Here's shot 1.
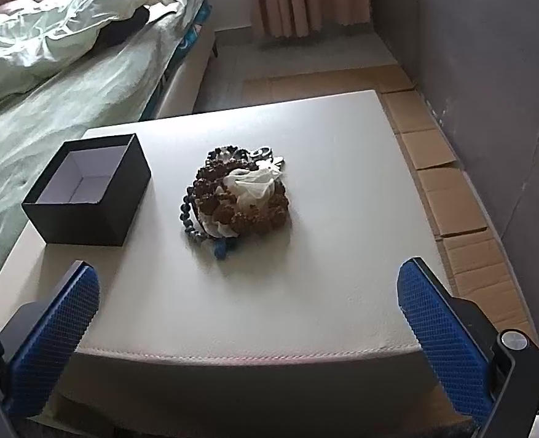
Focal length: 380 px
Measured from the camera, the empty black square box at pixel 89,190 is 43 centimetres away.
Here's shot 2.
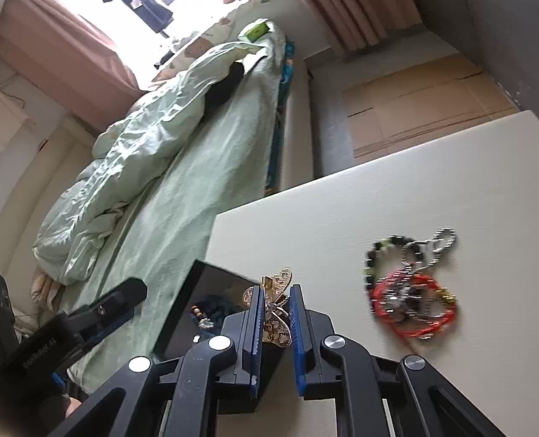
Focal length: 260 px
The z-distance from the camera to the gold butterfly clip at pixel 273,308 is 12 centimetres.
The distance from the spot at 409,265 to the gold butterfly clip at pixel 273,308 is 13 centimetres.
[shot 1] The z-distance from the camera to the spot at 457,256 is 79 centimetres.
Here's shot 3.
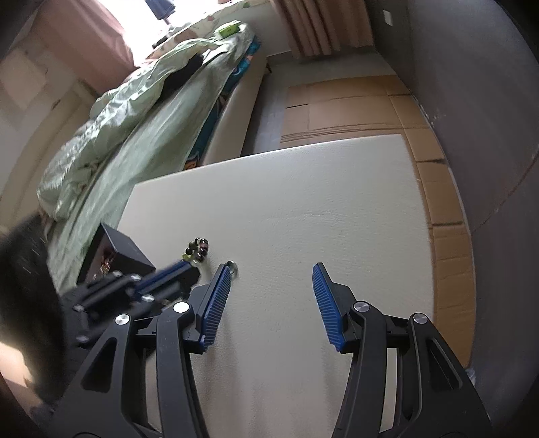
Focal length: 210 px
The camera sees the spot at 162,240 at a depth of 24 centimetres.
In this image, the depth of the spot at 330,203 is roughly 17 centimetres.
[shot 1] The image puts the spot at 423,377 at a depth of 28 centimetres.
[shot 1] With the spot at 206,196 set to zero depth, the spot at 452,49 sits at 56 centimetres.
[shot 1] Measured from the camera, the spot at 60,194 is 40 centimetres away.
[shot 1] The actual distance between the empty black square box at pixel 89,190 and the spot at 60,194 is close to 4 centimetres.
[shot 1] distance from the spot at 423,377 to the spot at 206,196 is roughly 25 centimetres
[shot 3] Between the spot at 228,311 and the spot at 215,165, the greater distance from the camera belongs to the spot at 215,165.
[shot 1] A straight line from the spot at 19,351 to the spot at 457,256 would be 87 centimetres long.
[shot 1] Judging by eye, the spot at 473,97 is 84 centimetres from the camera.
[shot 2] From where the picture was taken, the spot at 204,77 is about 69 centimetres away.
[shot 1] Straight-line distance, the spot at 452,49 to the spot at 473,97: 17 centimetres.
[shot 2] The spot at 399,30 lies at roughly 115 centimetres from the camera.
